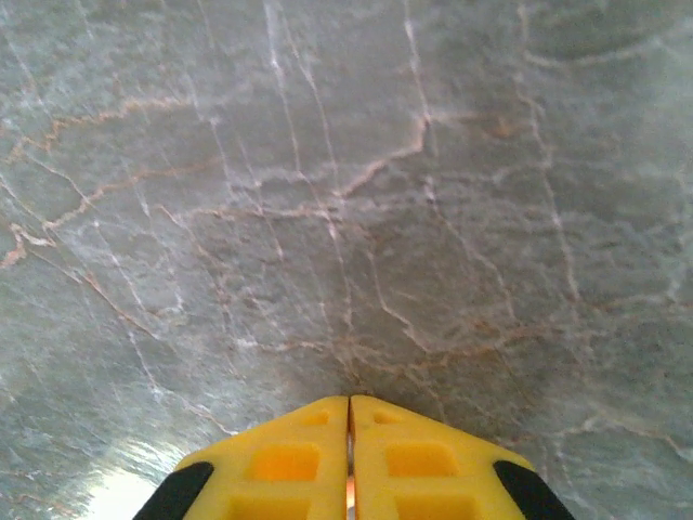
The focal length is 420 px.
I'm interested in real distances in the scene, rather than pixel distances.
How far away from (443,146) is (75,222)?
86mm

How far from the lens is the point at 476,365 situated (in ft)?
0.252

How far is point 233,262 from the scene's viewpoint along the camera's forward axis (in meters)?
0.086

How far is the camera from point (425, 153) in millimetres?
65

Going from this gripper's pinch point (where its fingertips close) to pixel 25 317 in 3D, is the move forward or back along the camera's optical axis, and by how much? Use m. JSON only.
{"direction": "forward", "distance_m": 0.029}

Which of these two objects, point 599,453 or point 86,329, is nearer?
point 599,453

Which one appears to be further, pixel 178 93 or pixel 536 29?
pixel 178 93

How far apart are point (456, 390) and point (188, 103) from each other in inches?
2.84

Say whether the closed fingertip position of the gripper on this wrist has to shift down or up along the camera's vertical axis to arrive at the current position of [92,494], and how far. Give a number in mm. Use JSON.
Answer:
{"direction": "down", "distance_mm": 54}

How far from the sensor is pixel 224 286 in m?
0.090

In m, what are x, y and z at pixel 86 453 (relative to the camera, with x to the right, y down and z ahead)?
(-0.091, 0.068, 0.145)

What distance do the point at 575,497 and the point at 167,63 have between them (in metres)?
0.111

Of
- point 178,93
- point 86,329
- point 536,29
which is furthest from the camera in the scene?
point 86,329

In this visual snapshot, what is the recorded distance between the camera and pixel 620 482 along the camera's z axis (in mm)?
77

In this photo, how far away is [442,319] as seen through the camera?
0.075 metres

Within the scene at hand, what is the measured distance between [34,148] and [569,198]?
0.108 meters

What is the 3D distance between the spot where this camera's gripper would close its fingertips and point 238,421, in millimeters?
33

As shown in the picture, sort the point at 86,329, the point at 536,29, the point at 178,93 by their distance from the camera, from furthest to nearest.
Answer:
the point at 86,329 > the point at 178,93 > the point at 536,29

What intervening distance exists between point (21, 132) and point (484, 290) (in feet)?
0.336

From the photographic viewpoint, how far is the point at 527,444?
8.0 centimetres

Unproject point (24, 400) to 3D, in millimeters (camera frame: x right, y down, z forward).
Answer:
(-112, 49, 144)

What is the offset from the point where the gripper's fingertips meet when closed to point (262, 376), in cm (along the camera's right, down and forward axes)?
(-2.1, -0.7, 0.4)

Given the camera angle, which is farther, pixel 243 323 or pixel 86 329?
pixel 86 329

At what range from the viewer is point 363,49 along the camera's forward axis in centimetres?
6.1

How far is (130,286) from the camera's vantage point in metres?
0.100

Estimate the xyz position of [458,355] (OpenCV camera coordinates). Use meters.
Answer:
(0.020, 0.018, 0.077)

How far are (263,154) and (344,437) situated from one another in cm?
5.1
